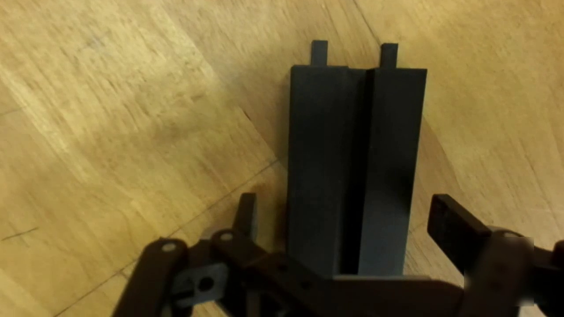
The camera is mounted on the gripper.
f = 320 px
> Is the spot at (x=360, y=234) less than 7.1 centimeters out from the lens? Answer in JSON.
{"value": false}
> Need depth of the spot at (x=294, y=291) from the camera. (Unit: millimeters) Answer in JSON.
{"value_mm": 82}
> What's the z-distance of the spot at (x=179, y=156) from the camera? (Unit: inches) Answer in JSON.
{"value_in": 7}
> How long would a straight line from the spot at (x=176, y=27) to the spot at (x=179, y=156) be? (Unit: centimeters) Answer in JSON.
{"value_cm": 6}
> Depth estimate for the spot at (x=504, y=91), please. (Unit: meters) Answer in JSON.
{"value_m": 0.17}
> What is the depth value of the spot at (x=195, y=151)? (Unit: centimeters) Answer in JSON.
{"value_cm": 17}
